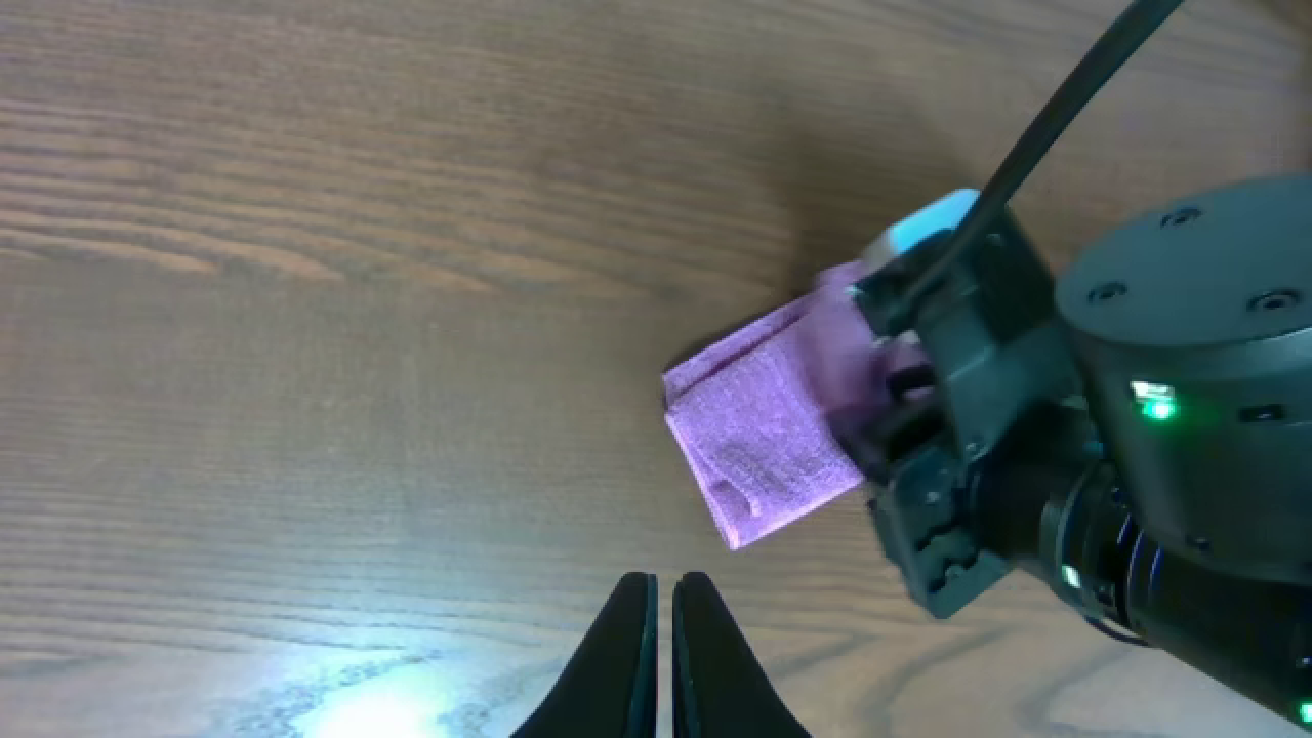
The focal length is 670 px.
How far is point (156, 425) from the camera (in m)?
0.313
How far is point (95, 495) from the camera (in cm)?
30.4
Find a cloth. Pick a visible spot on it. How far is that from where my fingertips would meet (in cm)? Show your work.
Where the fingertips would meet: at (654, 605), depth ≈ 9.5 cm
Cloth: at (759, 392), depth ≈ 35.0 cm
Forward = object depth − fingertip depth = 35.0 − 9.5 = 25.5 cm
Right of the fingertips ≈ 5.2 cm
Down from the fingertips ≈ -2.2 cm
Straight-line distance = √(forward² + right² + down²) = √(25.5² + 5.2² + (-2.2)²) = 26.1 cm
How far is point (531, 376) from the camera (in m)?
0.350
